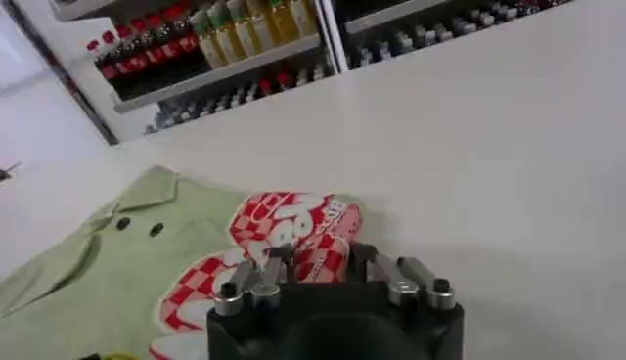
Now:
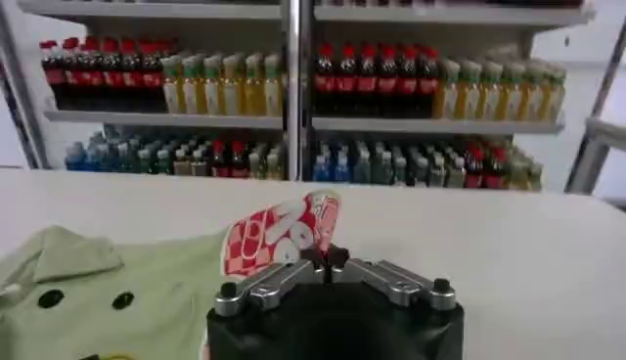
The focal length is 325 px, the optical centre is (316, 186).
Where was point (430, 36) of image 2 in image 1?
out of view
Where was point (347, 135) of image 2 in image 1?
[384, 29]
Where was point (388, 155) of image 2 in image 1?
[432, 34]
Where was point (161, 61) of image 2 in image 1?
[188, 21]
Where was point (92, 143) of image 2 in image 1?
[158, 122]
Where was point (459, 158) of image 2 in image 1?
[510, 10]
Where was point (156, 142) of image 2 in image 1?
[210, 102]
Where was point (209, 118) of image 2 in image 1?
[249, 60]
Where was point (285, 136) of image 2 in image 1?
[324, 52]
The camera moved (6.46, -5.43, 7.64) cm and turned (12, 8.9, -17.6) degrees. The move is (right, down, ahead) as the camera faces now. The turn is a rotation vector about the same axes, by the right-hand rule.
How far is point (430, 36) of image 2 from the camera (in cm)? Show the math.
Same point in image 1: out of view, so can't triangulate
Depth ≈ 130.8 cm
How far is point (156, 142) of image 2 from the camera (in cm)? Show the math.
Same point in image 1: (210, 102)
Lens distortion: small
With the camera's turn undone = (210, 102) rotated by (-12, -8.9, 17.6) degrees = (179, 132)
Disparity in x = 179 − 156 = 23 px
Pixels from centre = 179 − 316 = -137 px
Depth = (focal length × move right − pixels from centre × move ahead) / disparity = (325 × 6.46 − (-137) × 7.64) / 23 = (2099.5 − (-1046.68)) / 23 = 3146.18 / 23 = 136.8 cm
